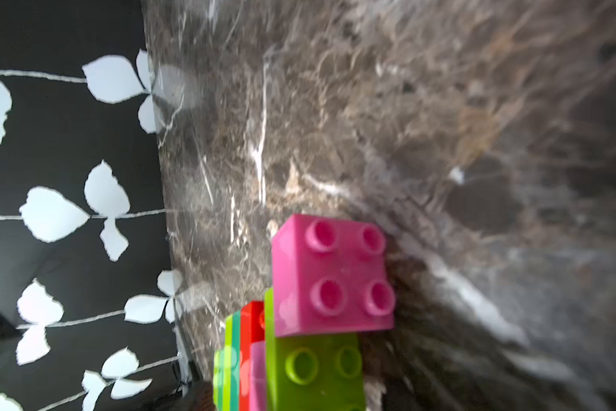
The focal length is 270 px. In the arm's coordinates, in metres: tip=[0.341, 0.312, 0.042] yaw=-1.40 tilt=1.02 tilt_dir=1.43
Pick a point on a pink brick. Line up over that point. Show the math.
Pink brick: at (335, 293)
Where the gripper would land: (357, 362)
Error right in the picture: about 0.017 m (measured parallel to the ground, though from here the point appears left of the landing spot)
Error up in the picture: about 0.040 m
Picture right, in the arm's axes = (cos(yaw), sin(yaw)) = (cos(-1.40), sin(-1.40)) = (0.170, -0.985)
Picture up, in the arm's axes = (-sin(yaw), cos(yaw)) = (0.985, 0.170)
Move = error right * picture right + error up * picture up = 0.017 * (0.170, -0.985) + 0.040 * (0.985, 0.170) = (0.042, -0.010) m
New position = tip + move = (0.341, 0.312) + (0.042, -0.010) = (0.383, 0.302) m
Distance to move = sqrt(0.042^2 + (-0.010)^2) = 0.043 m
Already lined up (within 0.02 m)? 0.043 >= 0.02, so no
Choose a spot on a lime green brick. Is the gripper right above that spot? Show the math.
Lime green brick: at (316, 398)
Where the gripper would land: (357, 362)
Error right in the picture: about 0.014 m (measured parallel to the ground, though from here the point appears left of the landing spot)
Error up in the picture: about 0.008 m (measured parallel to the ground, though from here the point appears below the landing spot)
Picture right, in the arm's axes = (cos(yaw), sin(yaw)) = (cos(-1.40), sin(-1.40)) = (0.170, -0.985)
Picture up, in the arm's axes = (-sin(yaw), cos(yaw)) = (0.985, 0.170)
Move = error right * picture right + error up * picture up = 0.014 * (0.170, -0.985) + 0.008 * (0.985, 0.170) = (0.010, -0.012) m
New position = tip + move = (0.341, 0.312) + (0.010, -0.012) = (0.351, 0.300) m
Distance to move = sqrt(0.010^2 + (-0.012)^2) = 0.016 m
Lined up (within 0.02 m)? 0.016 < 0.02, so yes
